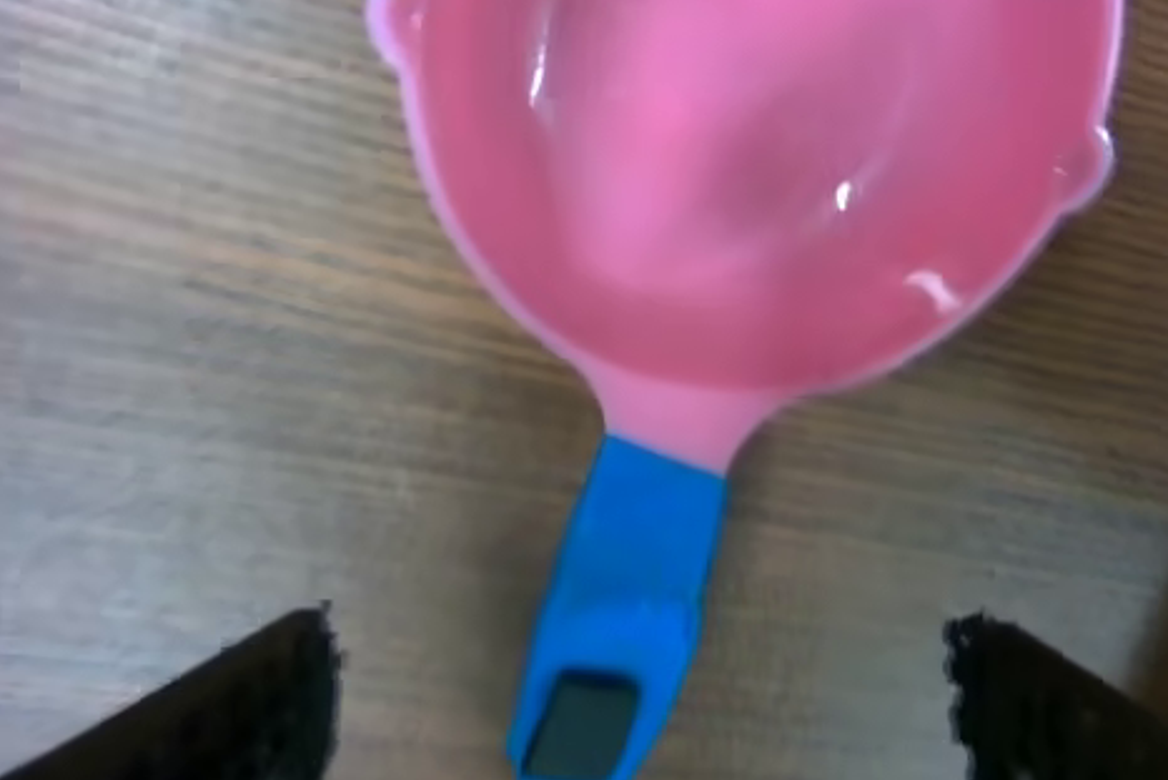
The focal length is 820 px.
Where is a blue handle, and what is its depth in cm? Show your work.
Location: (615, 608)
Edge pixels: (540, 615), (690, 663)
Size in the image = sqrt((690 - 540)^2 + (663 - 615)^2) = 157 px
Real size: about 2.4 cm
Depth = focal length * real size / size in the image = 820 * 2.4 / 157 = 12.5 cm
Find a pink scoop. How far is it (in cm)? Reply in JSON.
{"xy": [750, 146], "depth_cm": 11.3}
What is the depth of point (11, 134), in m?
0.113
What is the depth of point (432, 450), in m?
0.132
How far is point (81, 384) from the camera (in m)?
0.123
